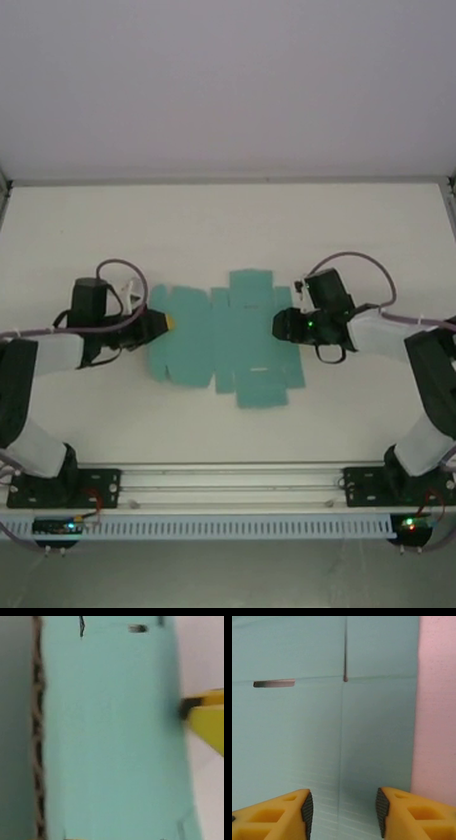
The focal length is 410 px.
In the depth comparison of point (113, 769) and point (29, 814), the closer one is point (29, 814).
The distance from the camera to point (212, 787) comes out to 0.428m.
Of the paper box at (116, 721) and point (15, 828), the camera is farther from the paper box at (116, 721).
In this photo, of point (145, 718) and point (1, 688), the one closer to the camera is point (1, 688).
Looking through the camera, point (168, 679) is about 0.328m away.
The distance of the paper box at (116, 721) from point (212, 787) is about 0.221m.
distance from point (168, 679) to point (15, 828) is roughly 0.200m
